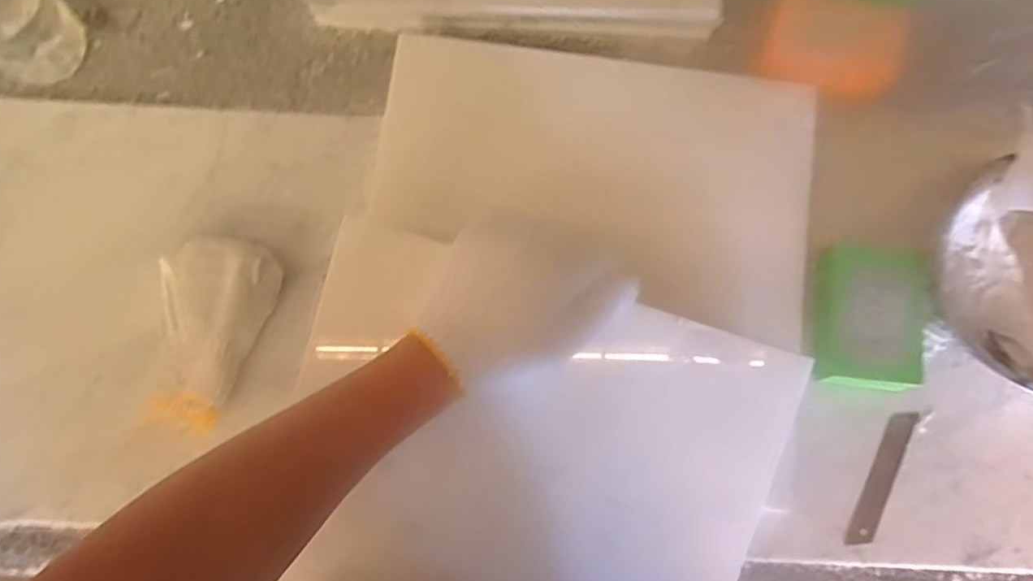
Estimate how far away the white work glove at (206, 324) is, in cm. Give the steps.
Edges: (223, 238), (207, 434)
True span ≈ 13.3 cm
Span in the image = √((223 - 207)² + (434 - 238)²) = 197 px
Focal length ≈ 630 px
Distance from the camera = focal length · true span / span in the image = 630 · 13.3 / 197 = 42.5 cm
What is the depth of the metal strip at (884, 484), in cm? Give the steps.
Edges: (907, 411), (854, 546)
True span ≈ 10.0 cm
Span in the image = √((907 - 854)² + (546 - 411)²) = 145 px
Distance from the camera = focal length · true span / span in the image = 630 · 10.0 / 145 = 43.4 cm
